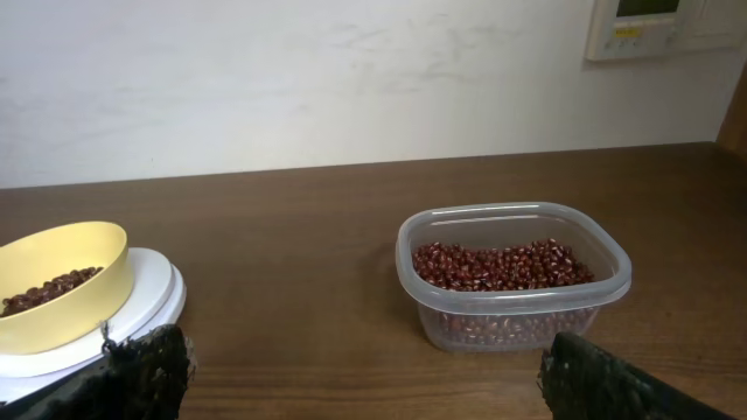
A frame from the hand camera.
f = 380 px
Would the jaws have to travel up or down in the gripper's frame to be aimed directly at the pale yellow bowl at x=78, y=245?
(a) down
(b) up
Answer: (a) down
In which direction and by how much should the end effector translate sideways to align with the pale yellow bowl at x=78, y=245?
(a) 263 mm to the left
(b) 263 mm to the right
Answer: (a) 263 mm to the left
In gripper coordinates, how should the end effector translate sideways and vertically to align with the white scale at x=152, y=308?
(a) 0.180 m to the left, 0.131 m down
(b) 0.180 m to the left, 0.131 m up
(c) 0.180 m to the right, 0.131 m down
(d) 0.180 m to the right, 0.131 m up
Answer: (a) 0.180 m to the left, 0.131 m down
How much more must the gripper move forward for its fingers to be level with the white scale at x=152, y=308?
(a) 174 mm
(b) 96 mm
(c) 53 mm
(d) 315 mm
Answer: (a) 174 mm
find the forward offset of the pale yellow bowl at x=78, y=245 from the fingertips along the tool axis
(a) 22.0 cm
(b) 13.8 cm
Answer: (a) 22.0 cm
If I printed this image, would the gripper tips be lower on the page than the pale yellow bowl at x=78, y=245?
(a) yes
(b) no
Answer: (a) yes
